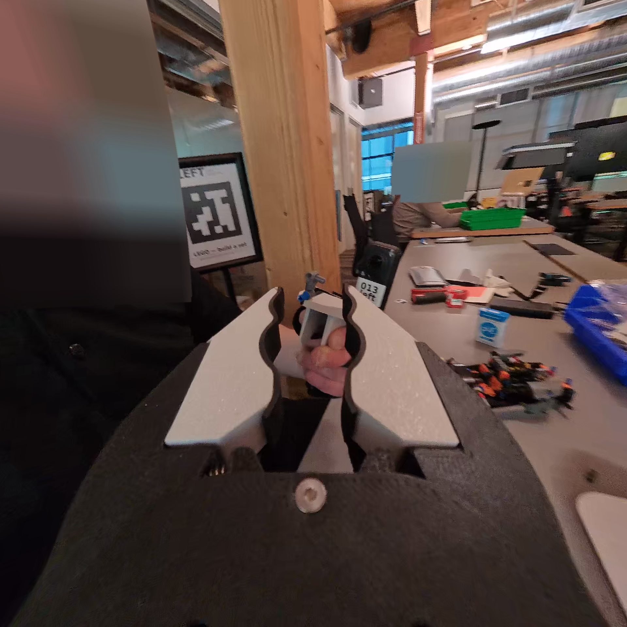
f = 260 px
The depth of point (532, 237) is one hundred forty-six centimetres.
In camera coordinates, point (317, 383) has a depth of twenty-nine centimetres.
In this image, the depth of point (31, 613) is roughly four centimetres.
